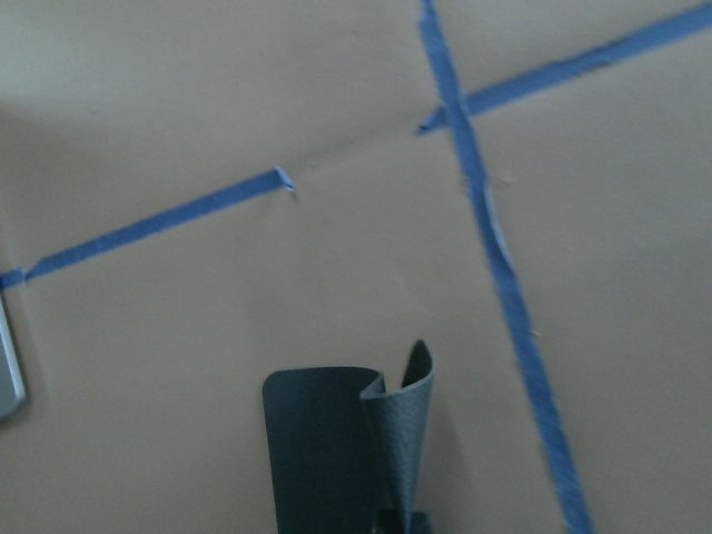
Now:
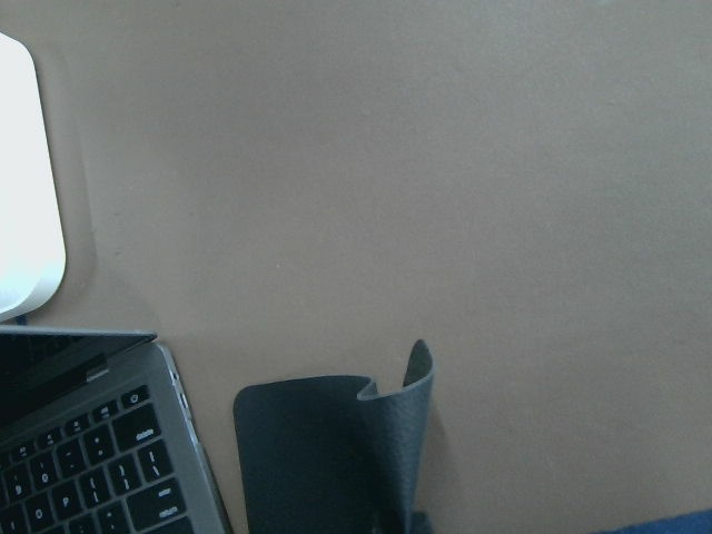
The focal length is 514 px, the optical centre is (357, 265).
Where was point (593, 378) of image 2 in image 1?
[203, 84]
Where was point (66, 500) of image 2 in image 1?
out of view
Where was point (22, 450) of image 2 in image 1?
out of view
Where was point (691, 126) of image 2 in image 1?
out of view
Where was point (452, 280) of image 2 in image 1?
[125, 24]
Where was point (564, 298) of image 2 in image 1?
[191, 28]
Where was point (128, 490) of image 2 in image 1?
out of view
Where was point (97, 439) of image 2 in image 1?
out of view
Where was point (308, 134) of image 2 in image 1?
out of view
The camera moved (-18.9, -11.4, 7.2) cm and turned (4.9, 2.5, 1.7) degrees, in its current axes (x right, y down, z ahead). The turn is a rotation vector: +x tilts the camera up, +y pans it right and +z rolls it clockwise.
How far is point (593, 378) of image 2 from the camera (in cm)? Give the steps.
Match in image 1: (203, 84)
Lens distortion: small
Corrected for the turn = (203, 84) rotated by (-4.9, -2.5, -1.7) degrees = (178, 135)
Shift in x = 178 - 593 = -415 px
Pixels from centre = 178 - 357 = -179 px
Depth = (focal length * move right - pixels from centre * move ahead) / shift = (514 * (-18.9) - (-179) * 7.2) / (-415) = (-9714.6 - (-1288.8)) / (-415) = -8425.8 / (-415) = 20.3 cm
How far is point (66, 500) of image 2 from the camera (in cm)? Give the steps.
Match in image 1: out of view, so can't triangulate
Depth by eye: about 26.2 cm
